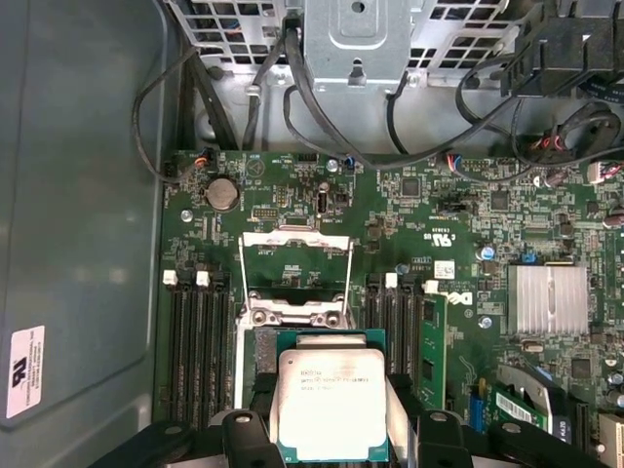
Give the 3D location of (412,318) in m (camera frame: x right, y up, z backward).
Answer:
(0.065, -0.050, -0.243)

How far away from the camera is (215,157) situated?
0.836 ft

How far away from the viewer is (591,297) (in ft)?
0.81

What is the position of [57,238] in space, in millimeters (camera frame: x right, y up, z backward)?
(-102, 0, -155)

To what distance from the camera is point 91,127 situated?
0.578 ft

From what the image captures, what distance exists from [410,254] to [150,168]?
16.9cm

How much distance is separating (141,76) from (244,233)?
110 millimetres

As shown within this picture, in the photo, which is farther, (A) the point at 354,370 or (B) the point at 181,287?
(B) the point at 181,287

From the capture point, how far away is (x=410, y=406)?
12.4 centimetres

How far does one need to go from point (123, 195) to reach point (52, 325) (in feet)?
0.26

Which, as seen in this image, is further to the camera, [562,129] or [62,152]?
[562,129]

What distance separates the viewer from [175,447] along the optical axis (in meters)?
0.10

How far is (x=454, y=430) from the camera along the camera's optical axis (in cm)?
10.2

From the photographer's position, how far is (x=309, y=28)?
0.18 meters

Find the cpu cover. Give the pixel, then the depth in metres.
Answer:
(293, 236), 0.247 metres

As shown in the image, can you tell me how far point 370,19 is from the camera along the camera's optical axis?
176mm

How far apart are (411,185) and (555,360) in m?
0.14

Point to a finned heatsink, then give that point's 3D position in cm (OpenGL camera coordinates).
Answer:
(546,298), at (14.6, -3.7, -23.7)

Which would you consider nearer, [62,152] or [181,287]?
[62,152]
